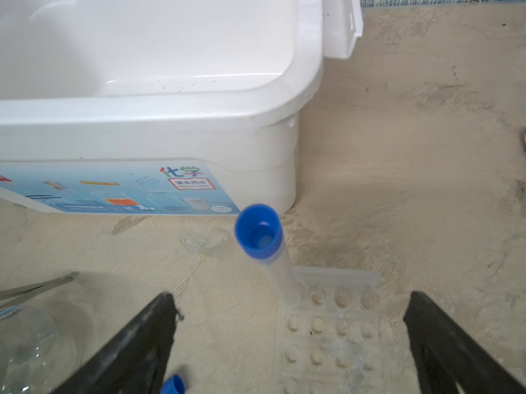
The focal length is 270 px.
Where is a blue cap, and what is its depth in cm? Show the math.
Position in the image: (256, 228)
Endpoints: (237, 239), (280, 224)
Apparent size = √((280 - 237)² + (239 - 224)²) = 46 px
Physical size ≈ 1.5 cm
Depth = focal length · physical size / apparent size = 270 · 1.5 / 46 = 8.8 cm
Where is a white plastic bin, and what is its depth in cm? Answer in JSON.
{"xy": [117, 51], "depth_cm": 34.2}
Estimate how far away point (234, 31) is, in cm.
31.3
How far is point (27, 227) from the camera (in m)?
0.283
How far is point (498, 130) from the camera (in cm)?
29.2
